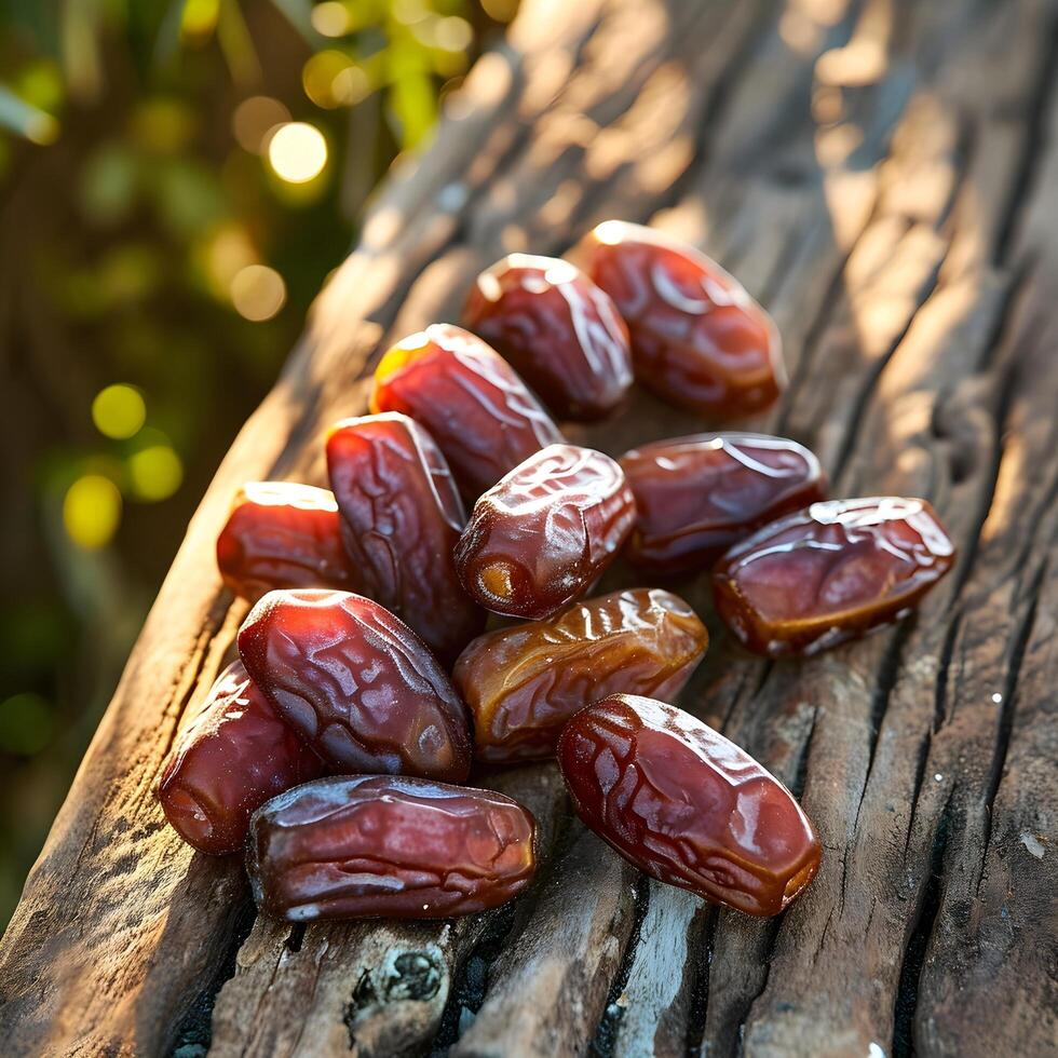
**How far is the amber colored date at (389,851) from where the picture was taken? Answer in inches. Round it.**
roughly 11 in

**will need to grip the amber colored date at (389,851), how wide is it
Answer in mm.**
roughly 21 mm

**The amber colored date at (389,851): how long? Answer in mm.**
roughly 42 mm

